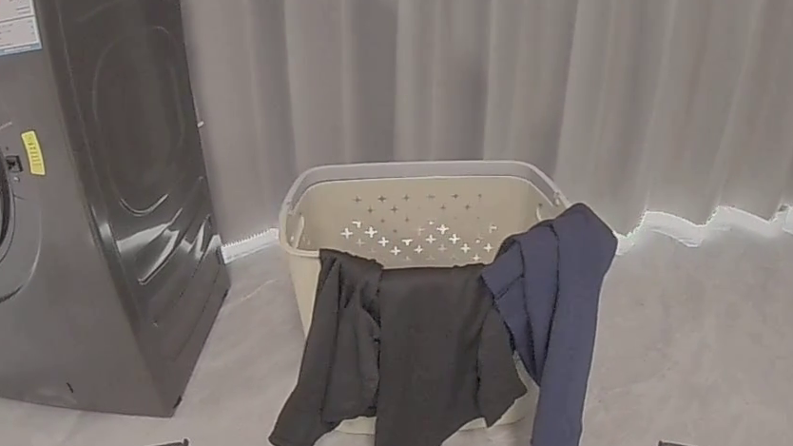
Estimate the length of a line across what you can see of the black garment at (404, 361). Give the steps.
True span ~ 26.5 cm
Edges: (305, 350), (518, 374)
Span in the image = sqrt((518 - 305)**2 + (374 - 350)**2) = 214 px
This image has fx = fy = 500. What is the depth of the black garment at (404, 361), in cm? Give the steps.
Depth = focal length * true span / span in the image = 500 * 26.5 / 214 = 61.9 cm
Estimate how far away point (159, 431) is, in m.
0.73
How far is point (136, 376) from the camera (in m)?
0.69
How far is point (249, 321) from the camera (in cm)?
99.2
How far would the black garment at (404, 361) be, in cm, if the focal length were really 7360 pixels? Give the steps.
Depth = focal length * true span / span in the image = 7360 * 26.5 / 214 = 911.4 cm
